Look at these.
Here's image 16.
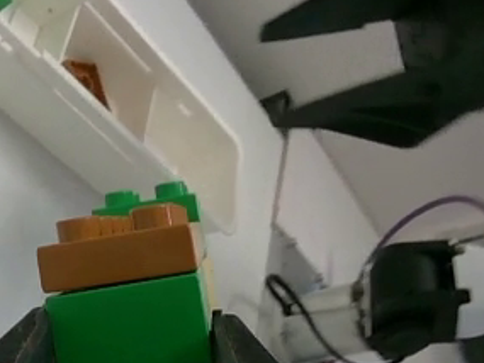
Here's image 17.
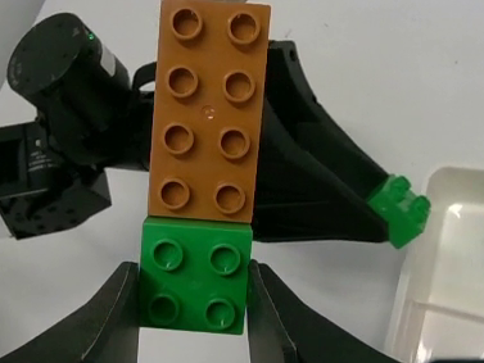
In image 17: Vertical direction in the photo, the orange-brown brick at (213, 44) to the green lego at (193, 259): down.
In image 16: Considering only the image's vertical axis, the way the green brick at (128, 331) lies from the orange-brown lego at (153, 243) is down.
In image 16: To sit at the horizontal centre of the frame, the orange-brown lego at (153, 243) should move right.
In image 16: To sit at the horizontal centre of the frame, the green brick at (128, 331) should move right.
